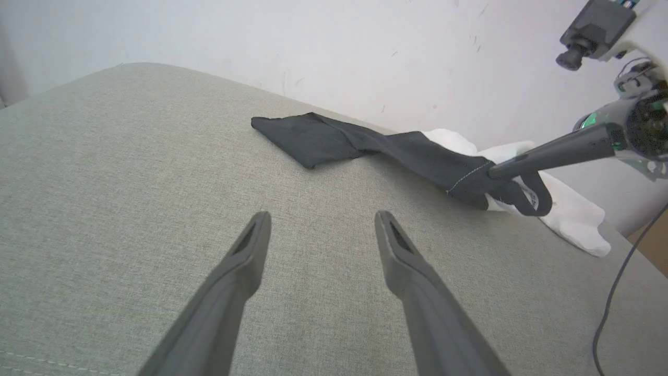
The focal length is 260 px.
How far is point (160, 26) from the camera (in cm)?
58.1
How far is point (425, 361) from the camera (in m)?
0.061
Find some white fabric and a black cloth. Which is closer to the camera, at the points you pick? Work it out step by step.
White fabric: pixel (574, 218), depth ≈ 39.3 cm
Black cloth: pixel (321, 140), depth ≈ 35.0 cm
Compare the depths: 35.0 < 39.3
Closer: black cloth
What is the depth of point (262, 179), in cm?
27.5
